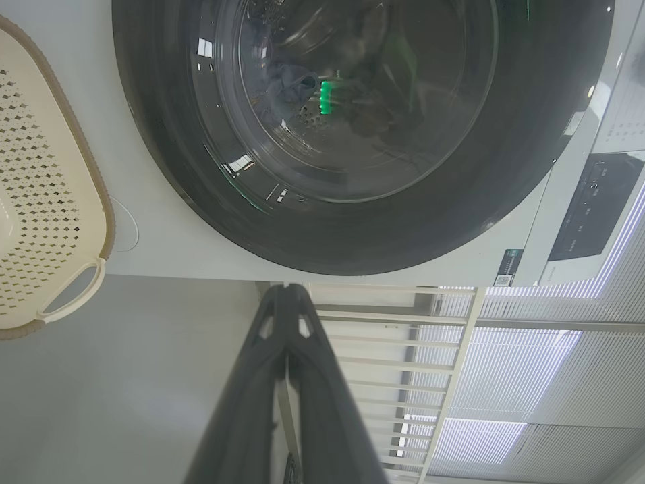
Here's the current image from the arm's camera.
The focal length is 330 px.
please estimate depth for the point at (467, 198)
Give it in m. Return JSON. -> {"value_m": 0.375}
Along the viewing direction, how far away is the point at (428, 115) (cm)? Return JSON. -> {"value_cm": 37.8}
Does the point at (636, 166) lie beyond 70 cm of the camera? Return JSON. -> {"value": false}
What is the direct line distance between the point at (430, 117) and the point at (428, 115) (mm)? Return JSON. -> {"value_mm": 3}
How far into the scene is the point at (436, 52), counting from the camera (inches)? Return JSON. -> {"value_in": 13.9}
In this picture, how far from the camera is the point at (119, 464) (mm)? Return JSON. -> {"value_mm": 607}
